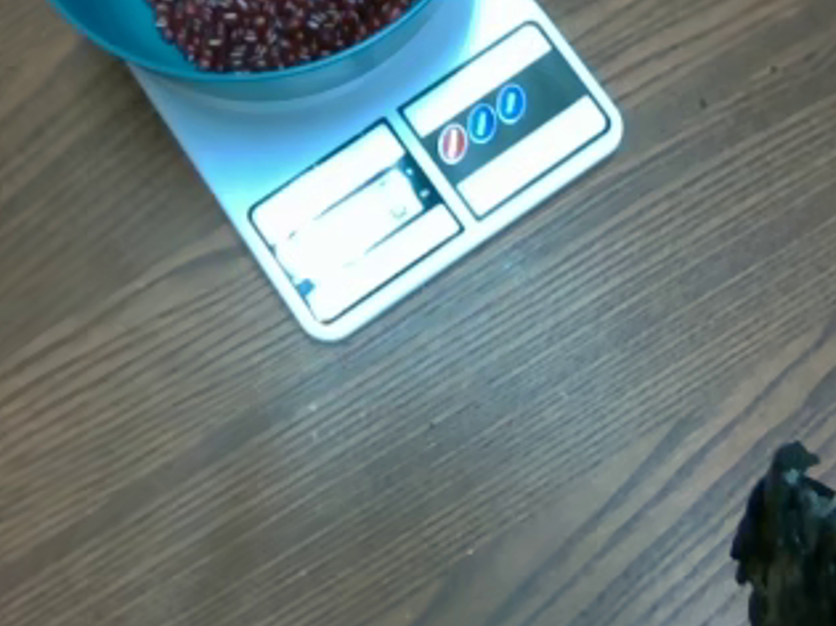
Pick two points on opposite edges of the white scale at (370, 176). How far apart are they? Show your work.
Actual size ≈ 15.2 cm
Opposite edges: (228, 214), (537, 8)
Size in the image = √((537 - 228)² + (214 - 8)²) = 371 px
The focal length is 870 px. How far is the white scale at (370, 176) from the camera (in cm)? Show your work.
Distance = focal length · actual size / size in the image = 870 · 15.2 / 371 = 35.6 cm
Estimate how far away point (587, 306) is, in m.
0.345
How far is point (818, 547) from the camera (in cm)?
8.5
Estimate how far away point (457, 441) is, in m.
0.337
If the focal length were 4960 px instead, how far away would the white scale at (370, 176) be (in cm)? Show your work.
Distance = focal length · actual size / size in the image = 4960 · 15.2 / 371 = 203.2 cm
